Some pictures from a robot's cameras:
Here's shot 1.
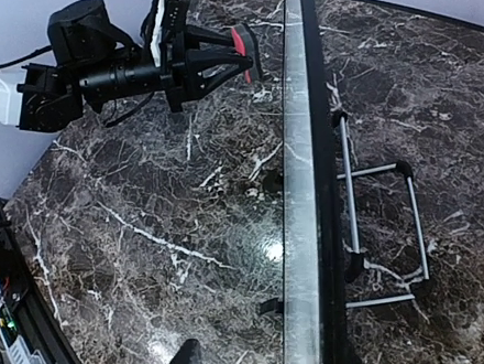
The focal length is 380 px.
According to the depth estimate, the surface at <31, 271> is 57.8 centimeters from the camera.
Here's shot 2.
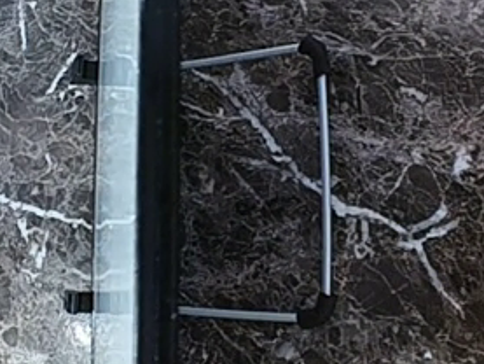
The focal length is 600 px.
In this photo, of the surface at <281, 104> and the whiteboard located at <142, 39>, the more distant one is the surface at <281, 104>.
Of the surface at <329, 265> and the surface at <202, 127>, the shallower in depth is the surface at <329, 265>.
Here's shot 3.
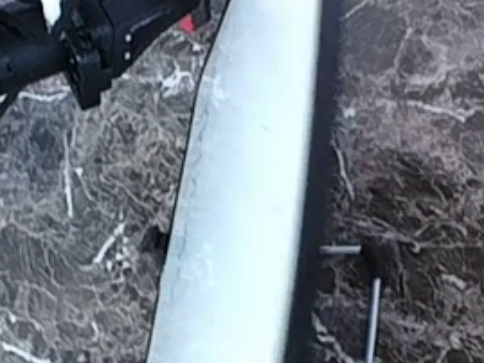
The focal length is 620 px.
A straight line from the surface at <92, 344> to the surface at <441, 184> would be 27.4 centimeters long.
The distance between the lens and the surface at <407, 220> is 36.8 centimeters.
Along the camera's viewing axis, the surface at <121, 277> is 45.2 centimeters out.
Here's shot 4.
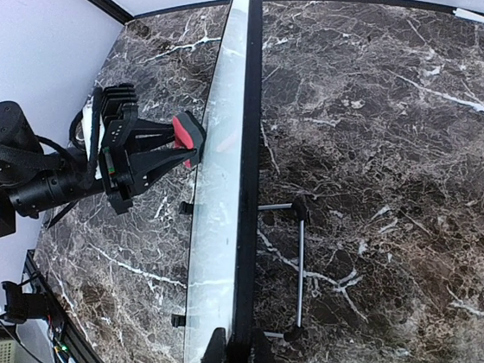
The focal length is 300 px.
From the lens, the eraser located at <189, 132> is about 28.9 centimeters away.
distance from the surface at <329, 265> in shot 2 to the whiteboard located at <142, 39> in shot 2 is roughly 25.9 centimeters
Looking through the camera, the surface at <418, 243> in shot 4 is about 25.7 centimeters away.
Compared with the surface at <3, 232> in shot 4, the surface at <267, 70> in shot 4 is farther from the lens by 16.4 centimeters.
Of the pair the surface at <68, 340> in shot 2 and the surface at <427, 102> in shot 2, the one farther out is the surface at <68, 340> in shot 2.
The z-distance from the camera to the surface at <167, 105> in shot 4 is 49.1 centimeters.
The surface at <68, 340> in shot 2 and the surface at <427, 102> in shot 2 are 27.4 centimeters apart.
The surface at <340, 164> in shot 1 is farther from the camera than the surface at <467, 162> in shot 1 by 6.8 centimeters.
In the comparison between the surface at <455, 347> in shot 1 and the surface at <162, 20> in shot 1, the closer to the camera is the surface at <455, 347> in shot 1.
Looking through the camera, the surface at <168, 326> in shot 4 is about 37.9 centimeters away.
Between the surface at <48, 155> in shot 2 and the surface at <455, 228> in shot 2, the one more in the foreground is the surface at <455, 228> in shot 2.
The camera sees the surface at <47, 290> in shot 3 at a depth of 48.3 centimeters.
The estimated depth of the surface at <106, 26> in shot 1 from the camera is 36.8 centimeters.
